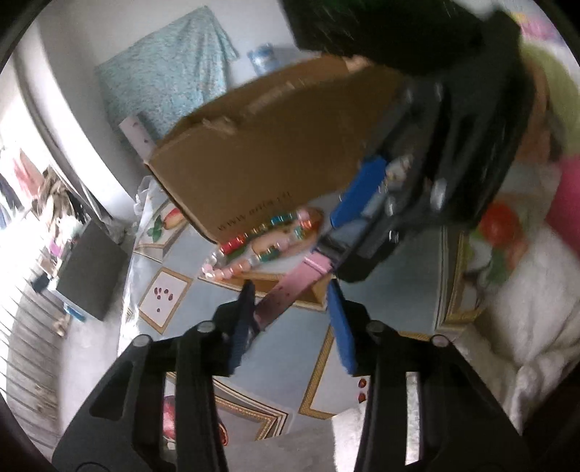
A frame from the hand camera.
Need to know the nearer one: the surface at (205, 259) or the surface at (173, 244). The nearer to the camera, of the surface at (205, 259) and the surface at (173, 244), is the surface at (205, 259).
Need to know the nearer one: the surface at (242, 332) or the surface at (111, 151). The nearer to the camera, of the surface at (242, 332) and the surface at (111, 151), is the surface at (242, 332).
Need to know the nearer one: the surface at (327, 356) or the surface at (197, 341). The nearer to the camera, of the surface at (327, 356) and the surface at (197, 341), is the surface at (197, 341).
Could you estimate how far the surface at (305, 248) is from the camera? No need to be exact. Looking through the camera, the surface at (305, 248) is about 18 cm away.
